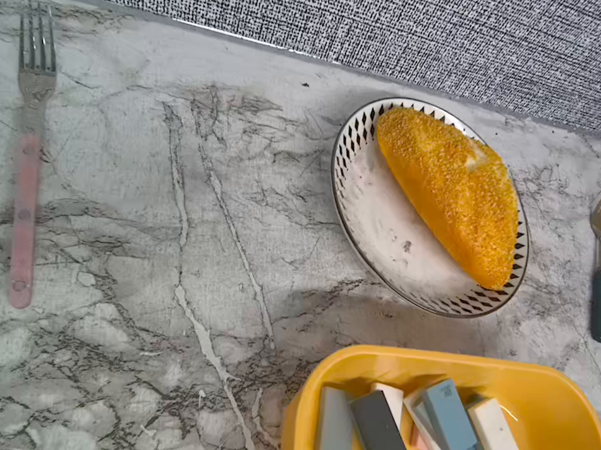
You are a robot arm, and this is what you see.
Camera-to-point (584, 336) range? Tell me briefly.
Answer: I'd estimate 0.420 m.
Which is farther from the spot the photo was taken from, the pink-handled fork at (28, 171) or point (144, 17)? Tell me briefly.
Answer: It's point (144, 17).
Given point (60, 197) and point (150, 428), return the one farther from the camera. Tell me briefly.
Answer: Looks like point (60, 197).
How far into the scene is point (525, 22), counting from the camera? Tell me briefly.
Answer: 0.467 m, roughly.
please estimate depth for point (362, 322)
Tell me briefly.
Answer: Maybe 0.336 m.
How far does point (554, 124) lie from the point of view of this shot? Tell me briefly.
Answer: I'd estimate 0.575 m.
